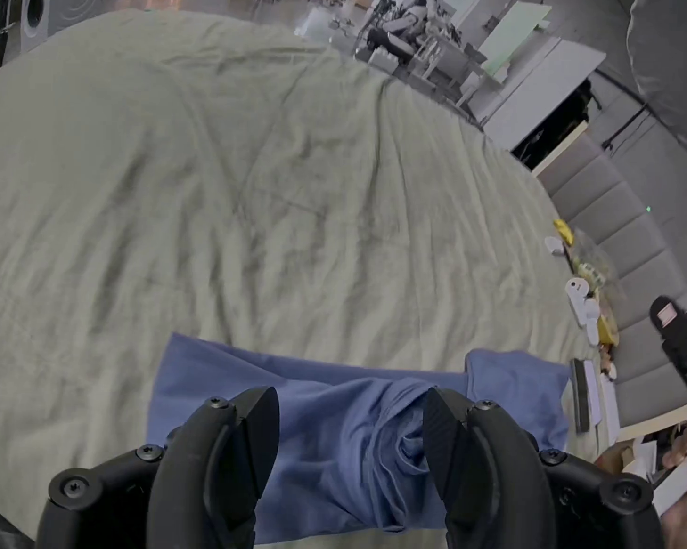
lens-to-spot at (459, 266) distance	35.7cm.
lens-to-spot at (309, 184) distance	29.7cm.
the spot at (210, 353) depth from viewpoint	16.8cm.
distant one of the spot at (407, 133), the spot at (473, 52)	The spot at (473, 52).
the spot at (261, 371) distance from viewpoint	18.1cm.
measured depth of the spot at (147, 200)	19.9cm.
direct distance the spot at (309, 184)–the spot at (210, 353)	21.1cm.
